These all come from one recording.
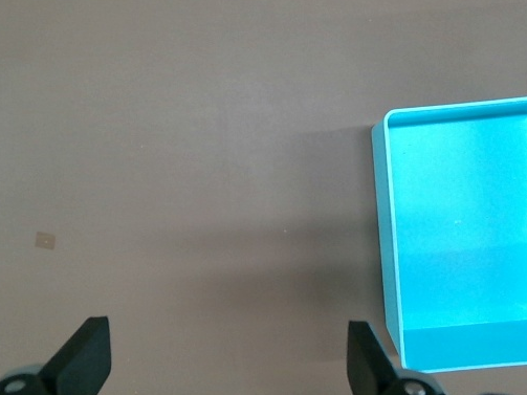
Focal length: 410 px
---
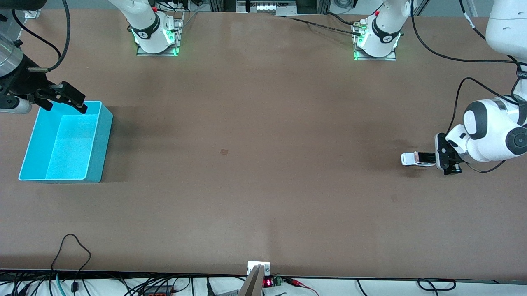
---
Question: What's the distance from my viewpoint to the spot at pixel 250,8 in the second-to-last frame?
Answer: 55.7 centimetres.

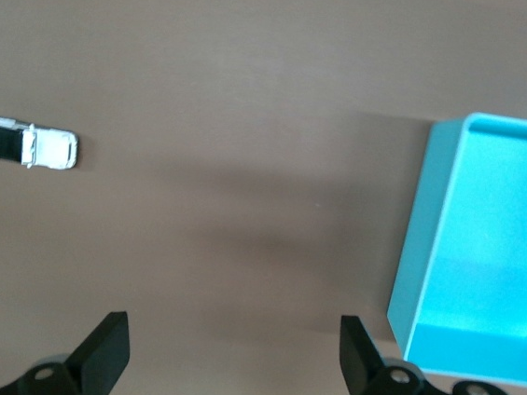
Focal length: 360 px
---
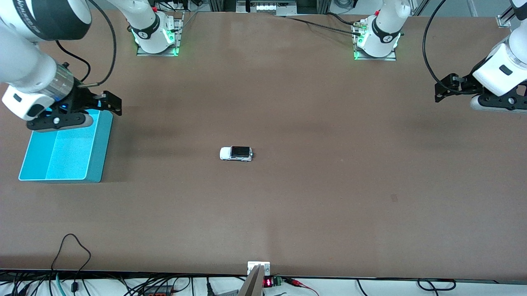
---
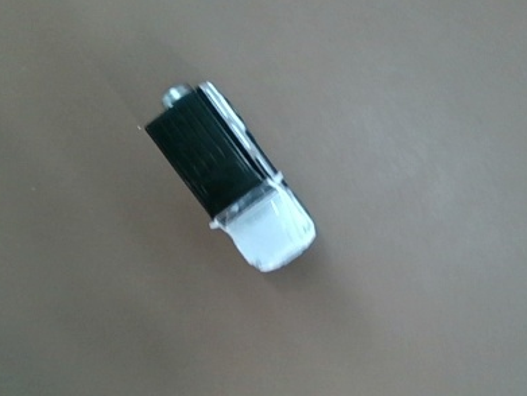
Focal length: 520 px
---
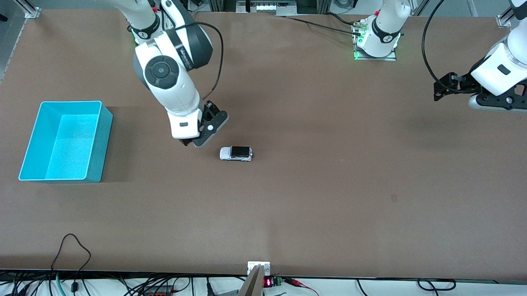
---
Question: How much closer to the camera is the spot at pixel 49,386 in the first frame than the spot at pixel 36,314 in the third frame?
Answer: 43.7 centimetres.

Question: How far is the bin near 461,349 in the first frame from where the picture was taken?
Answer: 53.0 centimetres.

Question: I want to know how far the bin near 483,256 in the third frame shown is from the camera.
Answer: 52.4 centimetres.

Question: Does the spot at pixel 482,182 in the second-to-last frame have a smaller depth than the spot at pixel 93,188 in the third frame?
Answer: Yep.

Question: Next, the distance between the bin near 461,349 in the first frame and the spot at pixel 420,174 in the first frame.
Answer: 23.5 centimetres.

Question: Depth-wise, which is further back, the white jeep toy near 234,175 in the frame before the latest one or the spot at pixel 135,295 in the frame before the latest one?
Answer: The spot at pixel 135,295 in the frame before the latest one.

